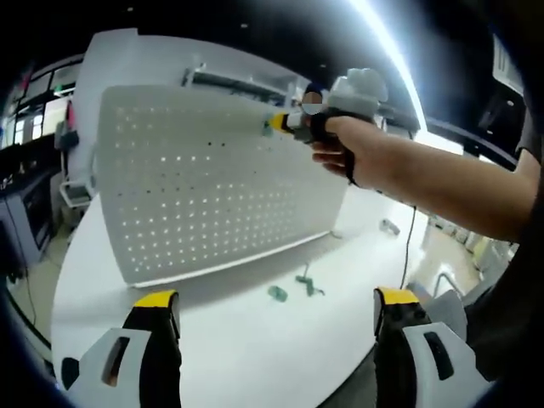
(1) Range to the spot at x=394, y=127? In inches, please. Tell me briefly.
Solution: 161.4 in from the camera.
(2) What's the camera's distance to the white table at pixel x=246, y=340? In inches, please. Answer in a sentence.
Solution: The camera is 9.7 in from the white table at pixel x=246, y=340.
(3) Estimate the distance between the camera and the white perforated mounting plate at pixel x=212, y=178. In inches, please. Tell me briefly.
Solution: Close to 12.1 in.
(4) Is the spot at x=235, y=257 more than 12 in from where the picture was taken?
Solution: Yes
